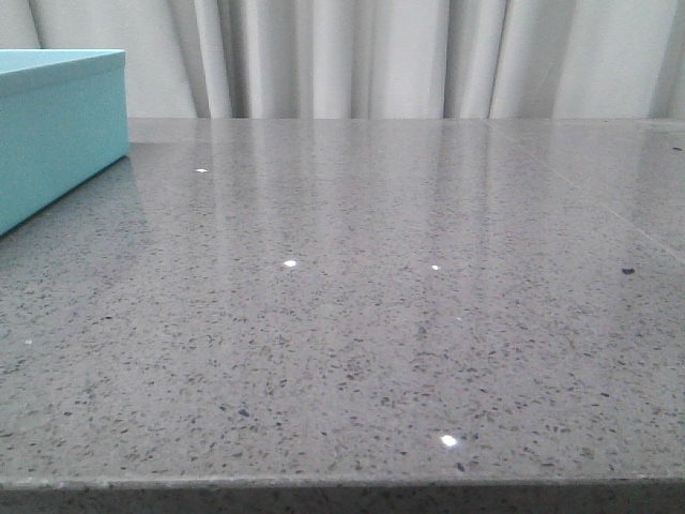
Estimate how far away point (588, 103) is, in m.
0.782
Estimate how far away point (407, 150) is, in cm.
77.0
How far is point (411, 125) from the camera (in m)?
0.753
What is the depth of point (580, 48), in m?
0.775
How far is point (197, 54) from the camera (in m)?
0.785
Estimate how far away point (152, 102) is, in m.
0.742
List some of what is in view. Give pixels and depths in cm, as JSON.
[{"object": "grey pleated curtain", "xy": [188, 59], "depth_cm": 78.8}]
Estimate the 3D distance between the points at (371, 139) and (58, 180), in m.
0.508
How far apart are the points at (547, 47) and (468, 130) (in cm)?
16.1
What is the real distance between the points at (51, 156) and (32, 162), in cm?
2.9
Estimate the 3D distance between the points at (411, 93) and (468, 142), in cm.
10.9
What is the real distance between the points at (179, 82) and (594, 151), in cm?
61.9
